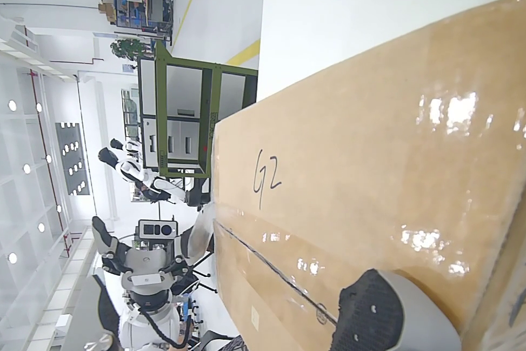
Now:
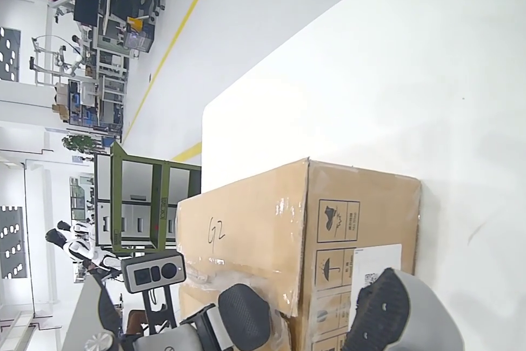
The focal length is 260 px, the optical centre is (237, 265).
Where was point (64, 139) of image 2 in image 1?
[112, 45]
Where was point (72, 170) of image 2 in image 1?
[123, 81]
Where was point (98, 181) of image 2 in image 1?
[143, 93]
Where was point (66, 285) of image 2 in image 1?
[124, 203]
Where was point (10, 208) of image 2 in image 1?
[68, 125]
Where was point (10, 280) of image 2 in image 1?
[75, 196]
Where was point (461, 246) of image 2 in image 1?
out of view
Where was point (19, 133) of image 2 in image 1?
[69, 41]
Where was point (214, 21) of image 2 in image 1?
out of view
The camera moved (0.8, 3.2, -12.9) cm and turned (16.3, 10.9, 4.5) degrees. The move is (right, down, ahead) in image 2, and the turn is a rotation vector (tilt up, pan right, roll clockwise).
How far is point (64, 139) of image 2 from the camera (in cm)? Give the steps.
Same point in image 1: (112, 45)
Lens distortion: too large to triangulate
Depth ≈ 548.2 cm
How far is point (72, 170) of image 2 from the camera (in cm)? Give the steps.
Same point in image 1: (123, 81)
Lens distortion: too large to triangulate
Depth ≈ 567.2 cm
